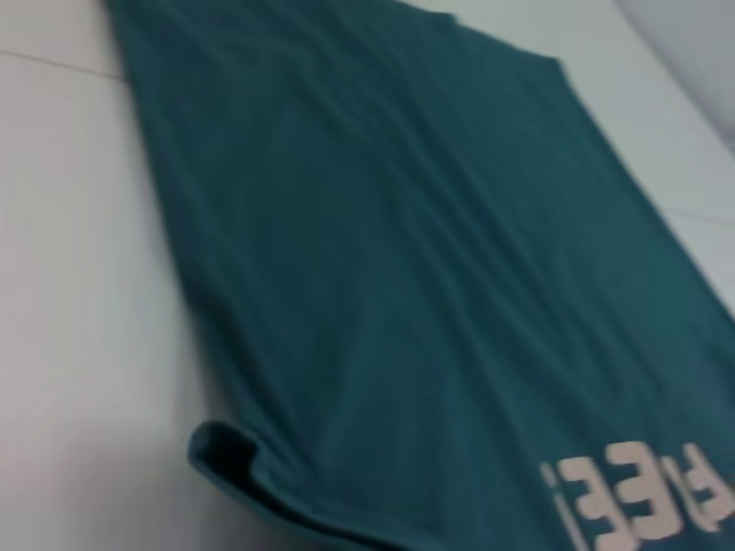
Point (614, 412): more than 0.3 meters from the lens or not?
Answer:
Yes.
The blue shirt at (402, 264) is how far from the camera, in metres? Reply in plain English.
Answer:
Approximately 0.413 meters.
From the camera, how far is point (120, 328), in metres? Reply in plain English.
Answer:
Point (120, 328) sits about 0.287 meters away.
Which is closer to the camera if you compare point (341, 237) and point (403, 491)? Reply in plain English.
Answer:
point (403, 491)
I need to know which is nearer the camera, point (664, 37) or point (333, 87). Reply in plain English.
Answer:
Point (333, 87) is nearer.
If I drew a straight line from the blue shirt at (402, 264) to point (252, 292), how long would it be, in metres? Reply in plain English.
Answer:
Close to 0.110 meters.
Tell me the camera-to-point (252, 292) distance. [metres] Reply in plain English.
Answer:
Approximately 0.335 meters.
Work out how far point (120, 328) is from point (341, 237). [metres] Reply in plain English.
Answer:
Roughly 0.149 meters in a straight line.
